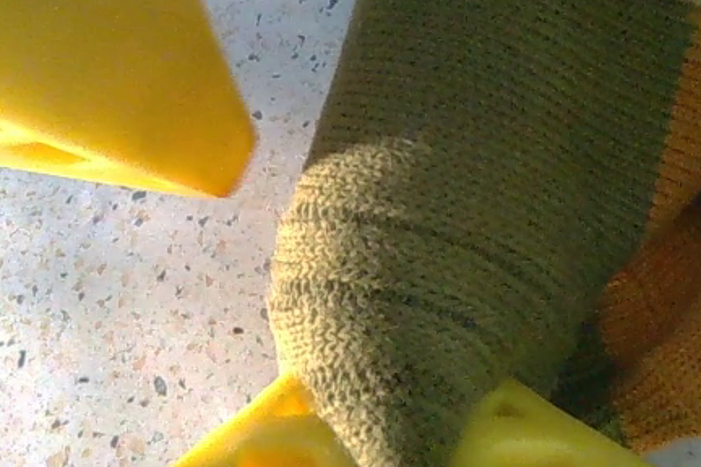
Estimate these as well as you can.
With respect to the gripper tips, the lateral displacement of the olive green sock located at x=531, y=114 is 1.6 cm right.
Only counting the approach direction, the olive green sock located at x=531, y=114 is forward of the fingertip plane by 1.2 cm.
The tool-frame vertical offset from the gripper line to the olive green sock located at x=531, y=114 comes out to 4.3 cm up.
